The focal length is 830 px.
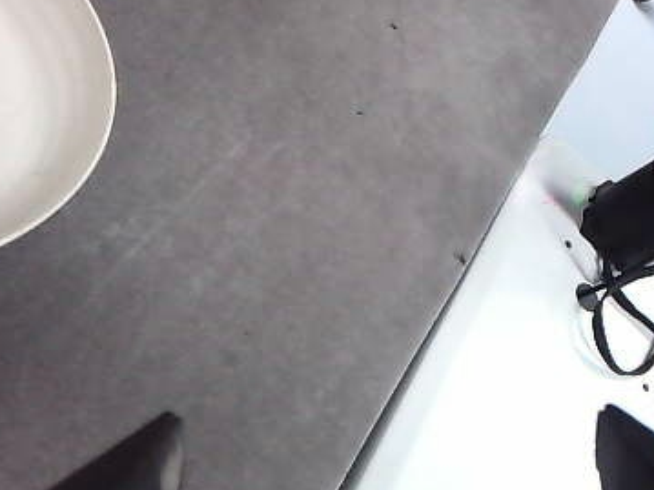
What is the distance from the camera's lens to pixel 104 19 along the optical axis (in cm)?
42.1

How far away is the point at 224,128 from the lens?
43.4 cm

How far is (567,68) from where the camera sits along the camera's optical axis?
618mm

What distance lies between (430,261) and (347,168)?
0.072 m

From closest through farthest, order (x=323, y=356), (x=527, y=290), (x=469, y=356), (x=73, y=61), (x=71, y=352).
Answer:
(x=71, y=352), (x=73, y=61), (x=323, y=356), (x=469, y=356), (x=527, y=290)

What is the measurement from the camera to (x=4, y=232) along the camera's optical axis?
1.059 ft

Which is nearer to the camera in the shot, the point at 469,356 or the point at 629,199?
the point at 469,356

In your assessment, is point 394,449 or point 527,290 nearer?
point 394,449

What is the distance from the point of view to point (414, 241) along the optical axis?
18.61 inches

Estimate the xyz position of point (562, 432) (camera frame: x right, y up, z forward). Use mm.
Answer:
(137, -110, 476)

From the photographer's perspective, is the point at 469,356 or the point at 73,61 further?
the point at 469,356

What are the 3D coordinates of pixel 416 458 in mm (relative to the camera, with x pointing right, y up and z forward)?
(45, -109, 420)

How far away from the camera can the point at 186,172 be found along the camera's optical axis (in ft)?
1.356

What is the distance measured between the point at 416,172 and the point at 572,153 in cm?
15.3

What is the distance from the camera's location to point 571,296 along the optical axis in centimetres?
52.5

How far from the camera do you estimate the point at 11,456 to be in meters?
0.327

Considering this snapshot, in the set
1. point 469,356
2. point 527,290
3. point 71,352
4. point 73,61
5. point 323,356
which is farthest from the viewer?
point 527,290

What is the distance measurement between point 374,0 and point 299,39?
7.6 cm

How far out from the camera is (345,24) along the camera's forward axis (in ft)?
1.672

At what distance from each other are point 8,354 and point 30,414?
0.084 feet

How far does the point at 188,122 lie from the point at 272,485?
7.17 inches

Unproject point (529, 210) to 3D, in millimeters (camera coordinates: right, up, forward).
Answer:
(133, 23, 536)

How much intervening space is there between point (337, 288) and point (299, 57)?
141 mm
